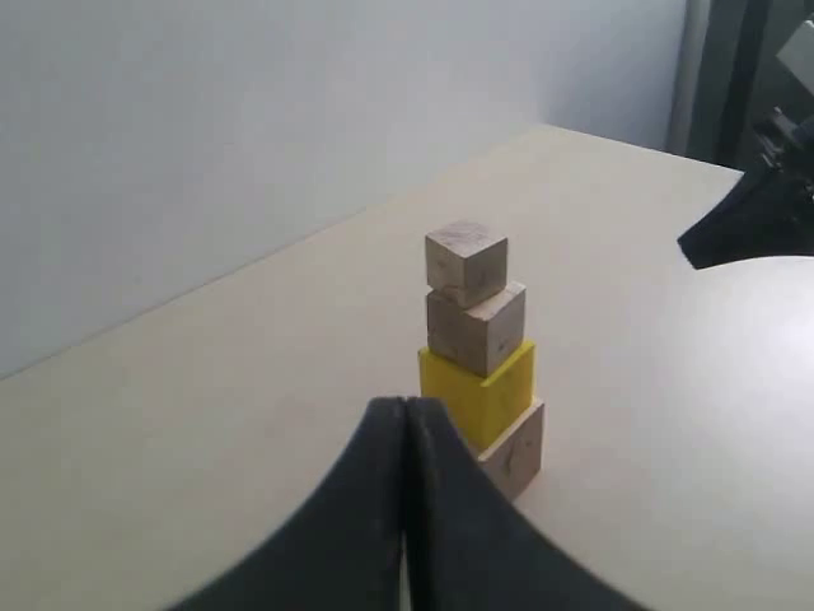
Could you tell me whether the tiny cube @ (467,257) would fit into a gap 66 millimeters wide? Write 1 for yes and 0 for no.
1

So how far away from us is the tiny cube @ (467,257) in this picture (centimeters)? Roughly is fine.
38 centimeters

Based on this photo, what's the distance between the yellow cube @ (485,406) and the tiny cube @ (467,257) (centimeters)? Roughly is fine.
11 centimeters

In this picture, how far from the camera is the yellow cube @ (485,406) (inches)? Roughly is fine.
17 inches

